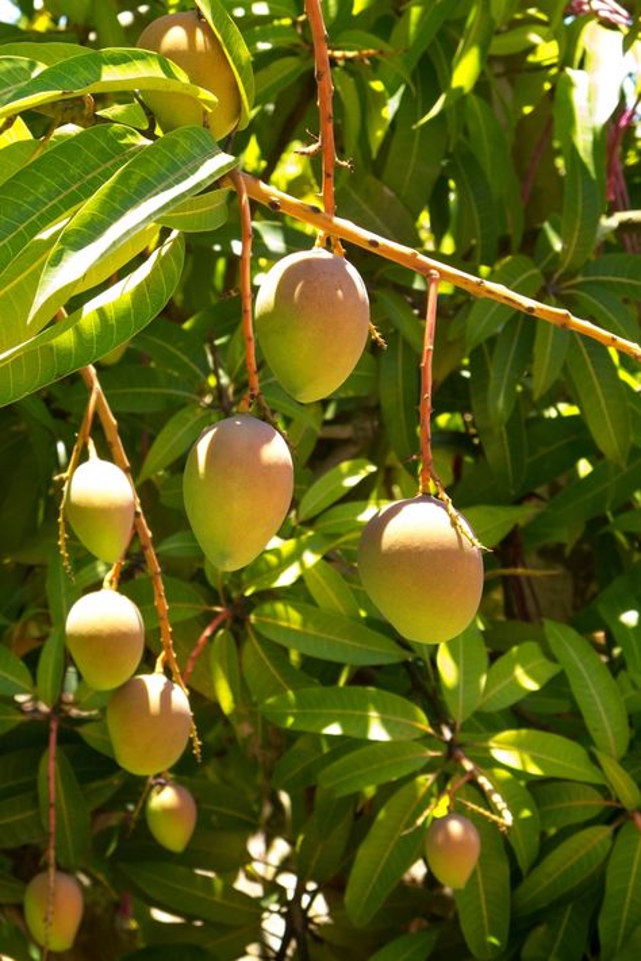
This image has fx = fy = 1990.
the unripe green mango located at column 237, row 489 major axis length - 0.10 m
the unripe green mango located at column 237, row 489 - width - 0.07 m
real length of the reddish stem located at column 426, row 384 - 0.14 m
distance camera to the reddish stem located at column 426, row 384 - 1.26 m
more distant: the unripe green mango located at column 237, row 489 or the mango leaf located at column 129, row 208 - the unripe green mango
